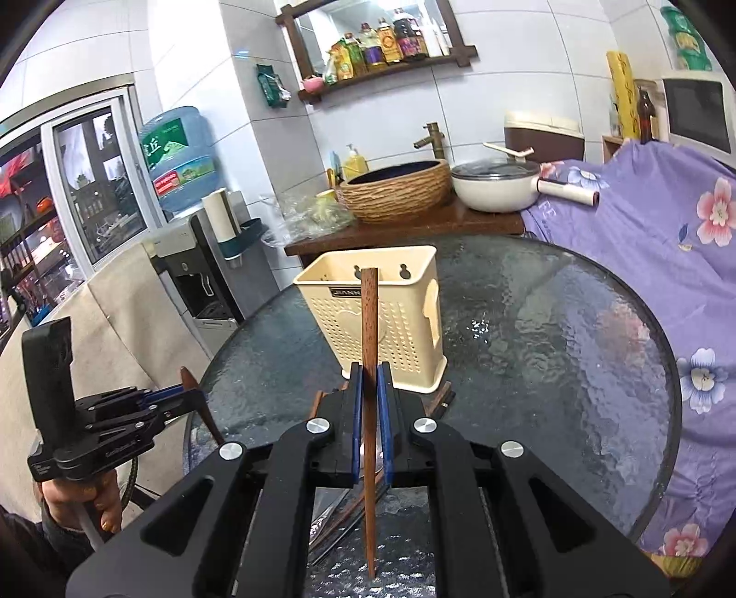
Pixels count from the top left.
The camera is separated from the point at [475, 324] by 39.4 centimetres.
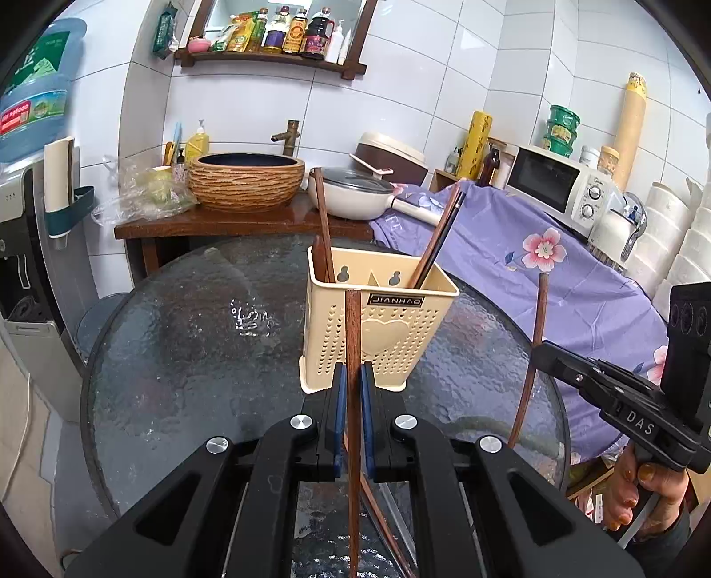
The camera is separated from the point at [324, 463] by 6.6 centimetres.
